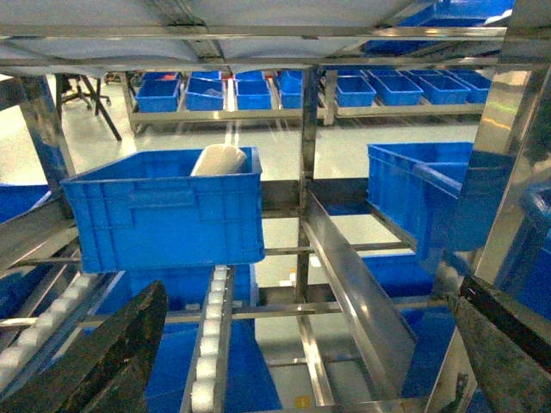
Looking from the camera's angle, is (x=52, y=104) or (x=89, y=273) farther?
(x=52, y=104)

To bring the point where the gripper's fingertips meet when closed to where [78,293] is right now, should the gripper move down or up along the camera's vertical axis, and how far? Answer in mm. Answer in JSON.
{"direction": "down", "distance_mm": 95}

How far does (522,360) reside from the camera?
76 mm

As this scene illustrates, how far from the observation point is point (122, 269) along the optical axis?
585mm

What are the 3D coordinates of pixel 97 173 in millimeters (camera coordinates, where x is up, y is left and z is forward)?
(82, 352, 660)

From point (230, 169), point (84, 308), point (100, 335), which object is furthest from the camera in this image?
point (230, 169)

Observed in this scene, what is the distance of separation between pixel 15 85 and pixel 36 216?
0.971 feet

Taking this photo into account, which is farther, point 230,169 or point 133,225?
point 230,169

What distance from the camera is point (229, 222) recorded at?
1.884 ft

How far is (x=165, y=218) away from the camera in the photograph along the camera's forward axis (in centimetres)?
56.6

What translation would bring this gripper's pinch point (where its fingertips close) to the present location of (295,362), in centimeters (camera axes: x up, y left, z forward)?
(-43.4, -3.0, 98.2)

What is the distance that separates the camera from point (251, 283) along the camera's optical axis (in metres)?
1.114

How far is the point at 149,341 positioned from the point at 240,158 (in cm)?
75.1

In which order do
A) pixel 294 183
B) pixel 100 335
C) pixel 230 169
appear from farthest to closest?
1. pixel 294 183
2. pixel 230 169
3. pixel 100 335

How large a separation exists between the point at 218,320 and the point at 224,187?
0.202 m

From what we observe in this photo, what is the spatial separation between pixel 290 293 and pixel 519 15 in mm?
1149

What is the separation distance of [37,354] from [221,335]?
0.224m

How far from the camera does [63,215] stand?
87.5 centimetres

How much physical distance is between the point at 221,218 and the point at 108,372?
50.4 centimetres

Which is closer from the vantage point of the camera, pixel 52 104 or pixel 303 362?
pixel 52 104

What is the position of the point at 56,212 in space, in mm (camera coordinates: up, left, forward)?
(10, 560, 857)

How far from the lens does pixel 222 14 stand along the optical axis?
31.2cm

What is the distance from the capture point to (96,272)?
0.577m

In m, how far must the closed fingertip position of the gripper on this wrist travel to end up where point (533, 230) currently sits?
0.179

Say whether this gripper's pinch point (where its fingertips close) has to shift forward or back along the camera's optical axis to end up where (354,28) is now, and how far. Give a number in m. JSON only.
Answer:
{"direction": "forward", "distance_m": 0.281}

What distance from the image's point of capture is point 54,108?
0.879 meters

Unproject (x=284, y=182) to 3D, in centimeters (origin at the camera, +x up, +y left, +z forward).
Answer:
(9.8, -0.3, 103.0)
